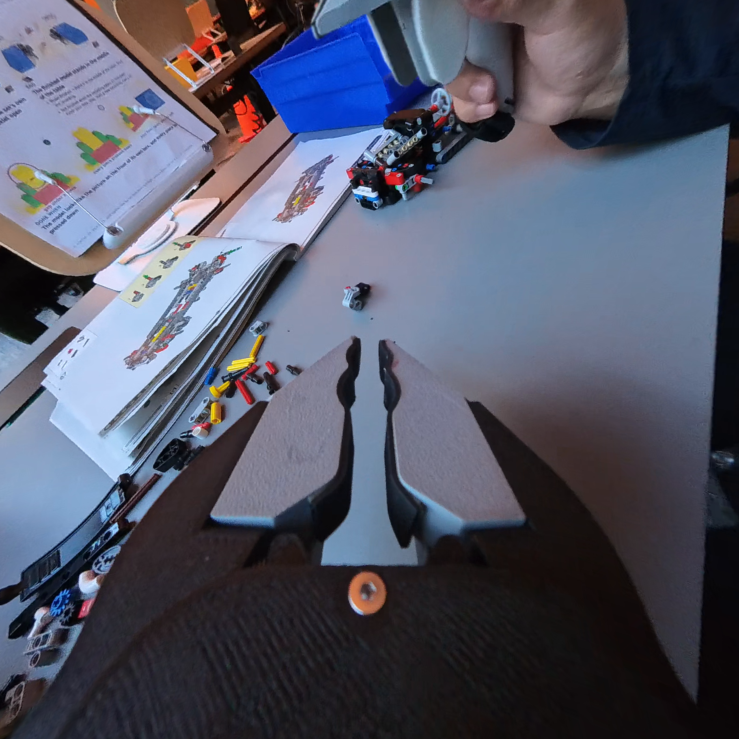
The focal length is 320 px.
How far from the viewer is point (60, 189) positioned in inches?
14.93

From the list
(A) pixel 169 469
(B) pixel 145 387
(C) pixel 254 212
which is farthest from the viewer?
(C) pixel 254 212

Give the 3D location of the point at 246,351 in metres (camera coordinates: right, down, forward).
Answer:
(-0.110, -0.015, 0.285)

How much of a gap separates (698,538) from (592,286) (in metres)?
0.137

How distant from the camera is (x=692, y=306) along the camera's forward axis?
164 mm

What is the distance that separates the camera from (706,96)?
21.1 cm

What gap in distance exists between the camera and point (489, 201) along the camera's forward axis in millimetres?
276

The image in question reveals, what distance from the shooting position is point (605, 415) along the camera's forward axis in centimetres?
15.1

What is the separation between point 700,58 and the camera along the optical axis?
0.199 meters

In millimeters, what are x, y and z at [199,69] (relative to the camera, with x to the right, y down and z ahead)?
(-960, -1696, 1825)

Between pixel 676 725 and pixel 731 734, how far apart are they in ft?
0.394

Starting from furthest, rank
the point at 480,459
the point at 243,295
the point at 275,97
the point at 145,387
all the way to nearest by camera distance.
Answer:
the point at 275,97, the point at 243,295, the point at 145,387, the point at 480,459

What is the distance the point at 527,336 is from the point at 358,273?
0.158 meters

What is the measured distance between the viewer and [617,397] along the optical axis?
0.504 feet

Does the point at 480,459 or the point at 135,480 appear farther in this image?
the point at 135,480

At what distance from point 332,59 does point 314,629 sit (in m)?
0.593

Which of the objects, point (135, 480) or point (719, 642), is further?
point (135, 480)

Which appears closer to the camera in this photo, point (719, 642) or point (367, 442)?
point (719, 642)

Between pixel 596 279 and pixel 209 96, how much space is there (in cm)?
219.3

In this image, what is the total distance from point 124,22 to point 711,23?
6.804 feet

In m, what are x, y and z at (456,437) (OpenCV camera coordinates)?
(0.023, 0.018, 0.083)

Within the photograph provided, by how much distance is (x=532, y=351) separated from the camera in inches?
7.25

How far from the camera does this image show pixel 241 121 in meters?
2.478
